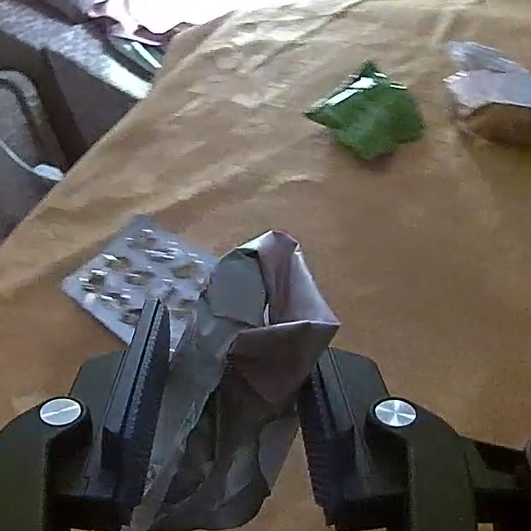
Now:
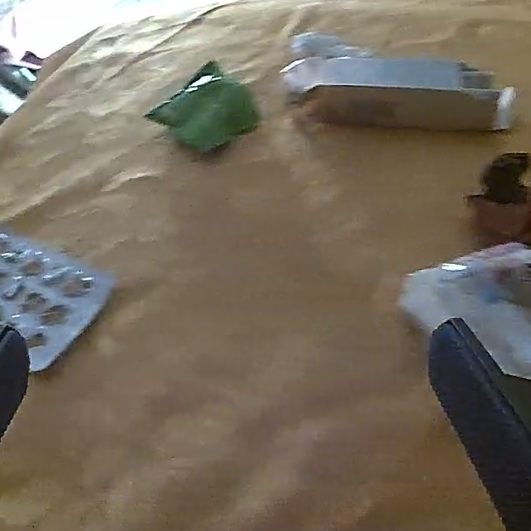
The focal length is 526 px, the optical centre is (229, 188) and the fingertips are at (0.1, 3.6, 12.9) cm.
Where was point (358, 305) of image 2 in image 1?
[528, 339]
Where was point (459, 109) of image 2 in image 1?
out of view
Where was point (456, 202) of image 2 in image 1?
out of view
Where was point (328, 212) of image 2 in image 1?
[495, 237]
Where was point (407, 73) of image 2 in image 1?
out of view
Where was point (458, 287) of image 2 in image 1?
out of view
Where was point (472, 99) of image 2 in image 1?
out of view
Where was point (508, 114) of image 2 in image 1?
out of view
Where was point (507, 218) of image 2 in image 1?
out of view
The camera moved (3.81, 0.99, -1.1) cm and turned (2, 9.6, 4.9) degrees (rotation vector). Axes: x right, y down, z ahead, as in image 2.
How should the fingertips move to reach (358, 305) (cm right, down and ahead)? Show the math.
Match in image 1: (528, 339)
Lens distortion: too large to triangulate
Depth ≈ 19.4 cm
Right of the camera ≈ 5.0 cm
Down from the camera ≈ 4.5 cm
Offset = (right, down, depth) - fingertips = (5.0, 4.5, 19.4) - (0.1, 3.6, 12.9) = (4.9, 0.9, 6.5) cm
Would the fingertips close on that exact spot? no
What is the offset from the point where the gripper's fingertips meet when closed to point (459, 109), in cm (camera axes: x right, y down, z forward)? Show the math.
Match in image 1: out of view, so can't triangulate
Depth ≈ 25.1 cm
Right of the camera ≈ 11.9 cm
Down from the camera ≈ -4.1 cm
Offset = (right, down, depth) - fingertips = (11.9, -4.1, 25.1) - (0.1, 3.6, 12.9) = (11.8, -7.7, 12.2) cm
Would the fingertips close on that exact spot? no
